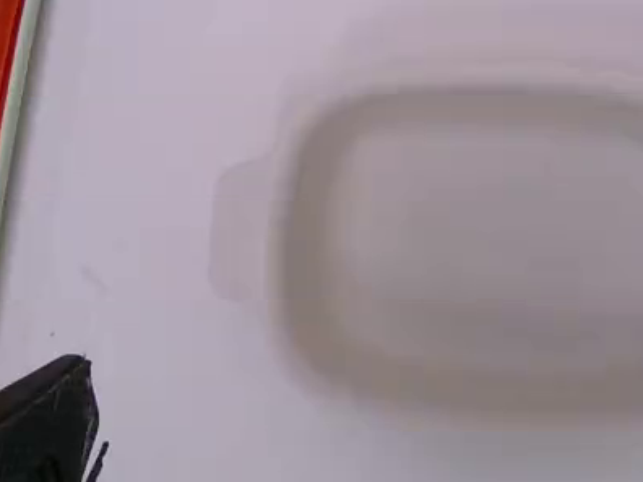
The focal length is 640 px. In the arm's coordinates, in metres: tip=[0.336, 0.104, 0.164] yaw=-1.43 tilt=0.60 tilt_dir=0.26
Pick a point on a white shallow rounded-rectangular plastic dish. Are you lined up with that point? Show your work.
White shallow rounded-rectangular plastic dish: at (515, 242)
Spot straight below the gripper: (442, 292)
Error right in the picture ≈ 0.033 m
Error up in the picture ≈ 0.023 m
Picture right, in the arm's axes = (cos(yaw), sin(yaw)) = (cos(-1.43), sin(-1.43)) = (0.140, -0.990)
Picture up, in the arm's axes = (-sin(yaw), cos(yaw)) = (0.990, 0.140)
Move = error right * picture right + error up * picture up = 0.033 * (0.140, -0.990) + 0.023 * (0.990, 0.140) = (0.027, -0.029) m
Goal = tip + move = (0.336, 0.104) + (0.027, -0.029) = (0.363, 0.075) m
Distance to move = sqrt(0.027^2 + (-0.029)^2) = 0.040 m
Lined up (within 0.02 m)? 0.040 >= 0.02, so no
